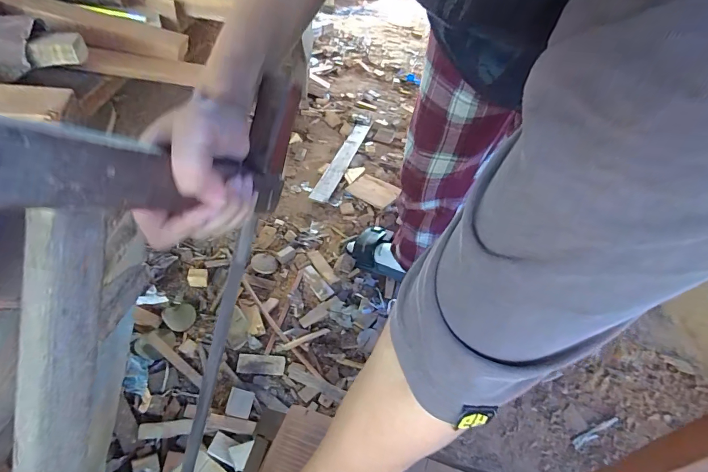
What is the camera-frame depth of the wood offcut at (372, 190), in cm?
147.7
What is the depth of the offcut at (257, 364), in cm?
99.1
